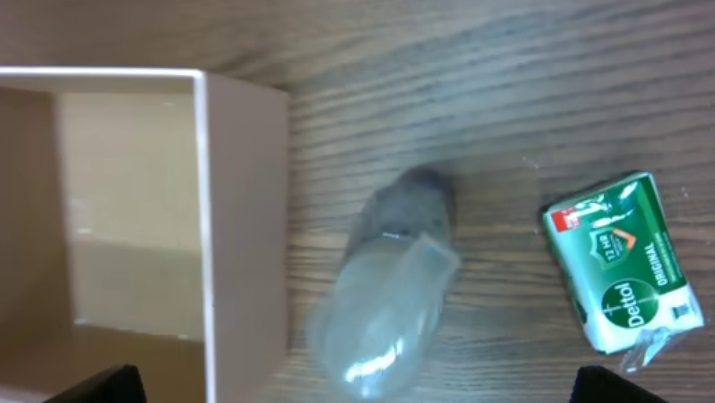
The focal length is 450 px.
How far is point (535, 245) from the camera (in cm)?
27.3
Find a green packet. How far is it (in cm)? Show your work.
Pixel: (633, 296)
Edges: (594, 189), (648, 338)
Apparent span = √((648 − 594)² + (338 − 189)²) = 158 px
Actual span ≈ 8.5 cm
Depth = focal length × actual span ÷ apparent span = 450 × 8.5 ÷ 158 = 24.2 cm
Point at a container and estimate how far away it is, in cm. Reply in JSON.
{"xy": [99, 173], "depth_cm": 33.5}
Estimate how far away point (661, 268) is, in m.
0.232
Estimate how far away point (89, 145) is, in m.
0.332
